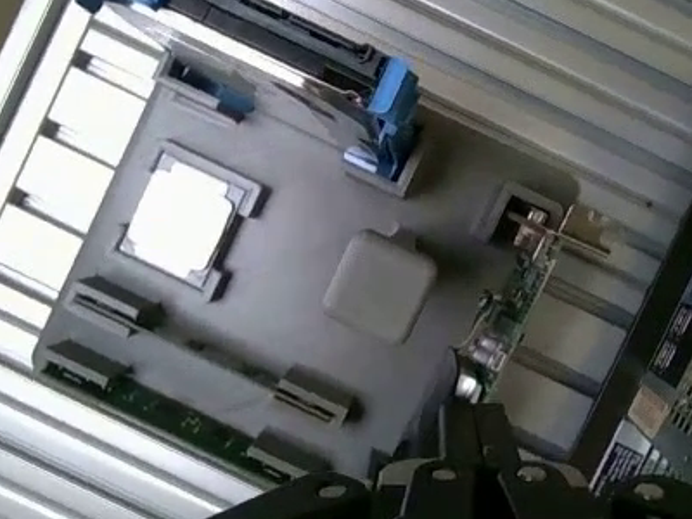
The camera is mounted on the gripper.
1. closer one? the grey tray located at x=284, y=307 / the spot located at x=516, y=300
the spot located at x=516, y=300
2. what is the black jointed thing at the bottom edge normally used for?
it's a gripper, used for grabbing and holding things.
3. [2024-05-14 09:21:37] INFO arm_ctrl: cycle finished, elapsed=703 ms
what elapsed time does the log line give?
703 ms
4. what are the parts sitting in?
a grey moulded tray
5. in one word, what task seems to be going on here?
assembly
